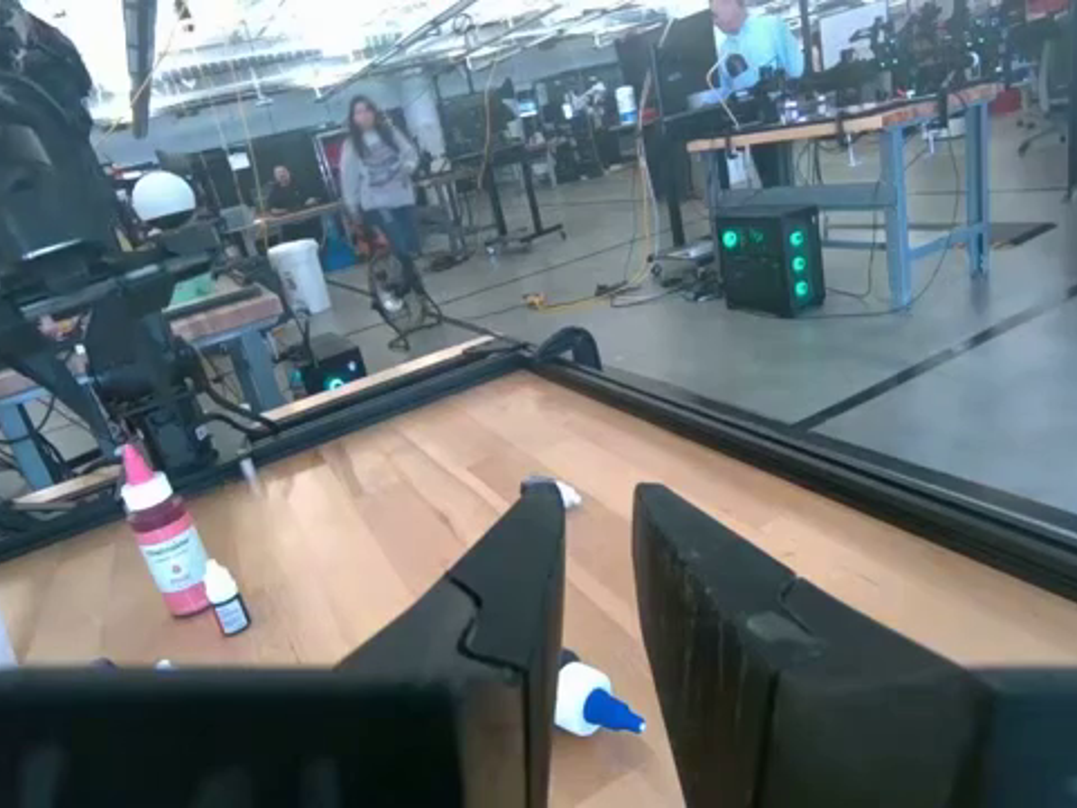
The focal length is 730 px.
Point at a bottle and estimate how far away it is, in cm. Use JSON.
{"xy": [171, 548], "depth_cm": 47.1}
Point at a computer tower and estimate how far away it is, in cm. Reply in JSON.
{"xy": [770, 245], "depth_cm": 333.9}
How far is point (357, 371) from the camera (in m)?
2.802
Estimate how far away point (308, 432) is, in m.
0.750
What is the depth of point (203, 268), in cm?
47.8
